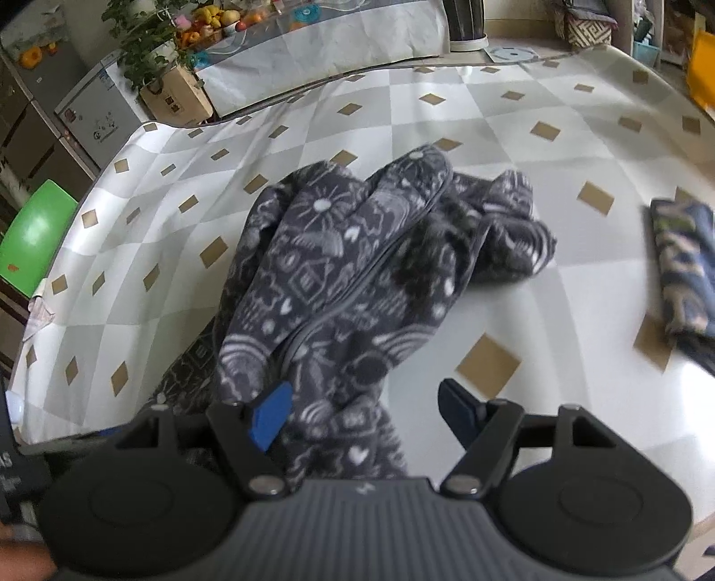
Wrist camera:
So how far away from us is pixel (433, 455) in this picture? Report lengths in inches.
9.6 inches
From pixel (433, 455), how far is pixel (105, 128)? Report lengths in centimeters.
210.9 centimeters
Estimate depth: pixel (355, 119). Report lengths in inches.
22.8 inches
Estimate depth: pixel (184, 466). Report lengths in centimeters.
5.7 centimeters
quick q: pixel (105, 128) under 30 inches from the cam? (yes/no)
no
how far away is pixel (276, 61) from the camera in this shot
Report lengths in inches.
48.2 inches
